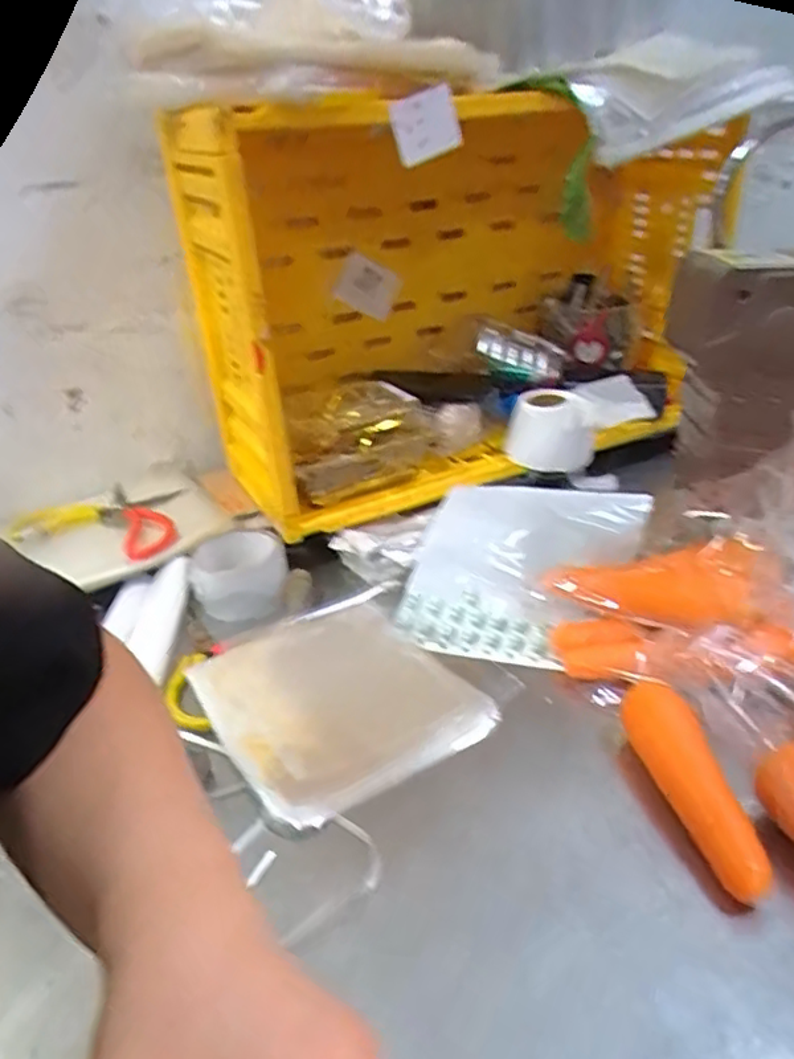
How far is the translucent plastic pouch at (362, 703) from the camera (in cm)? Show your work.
Edge pixels: (267, 810), (487, 695)
Actual size ≈ 21.2 cm
Size in pixels = √((487 − 267)² + (810 − 695)²) = 248 px
Focal length ≈ 740 px
Distance = focal length × actual size / size in pixels = 740 × 21.2 / 248 = 63.3 cm
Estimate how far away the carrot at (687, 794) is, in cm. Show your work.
Edge pixels: (634, 683), (764, 899)
Actual size ≈ 17.1 cm
Size in pixels = √((764 − 634)² + (899 − 683)²) = 252 px
Distance = focal length × actual size / size in pixels = 740 × 17.1 / 252 = 50.2 cm
